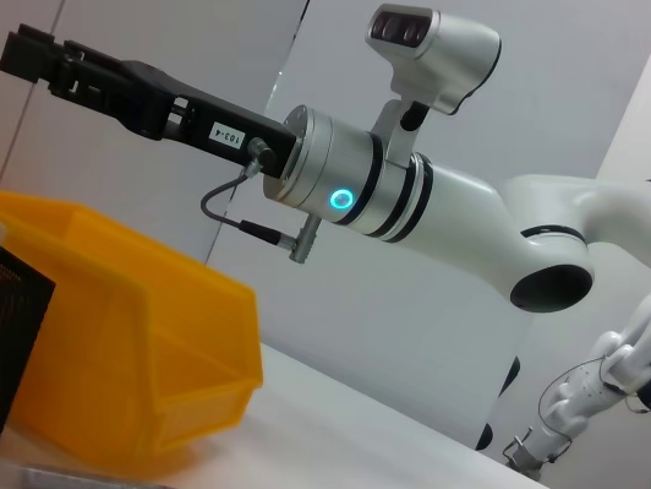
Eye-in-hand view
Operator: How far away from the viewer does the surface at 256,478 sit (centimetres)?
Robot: Approximately 54.0cm
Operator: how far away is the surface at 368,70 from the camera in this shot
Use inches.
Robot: Approximately 36.3in
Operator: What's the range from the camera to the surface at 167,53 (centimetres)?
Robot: Approximately 71.1cm
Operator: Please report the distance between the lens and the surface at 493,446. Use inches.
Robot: Approximately 99.4in
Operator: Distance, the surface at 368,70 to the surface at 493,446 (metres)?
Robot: Approximately 1.904m
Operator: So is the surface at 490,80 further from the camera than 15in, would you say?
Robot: Yes
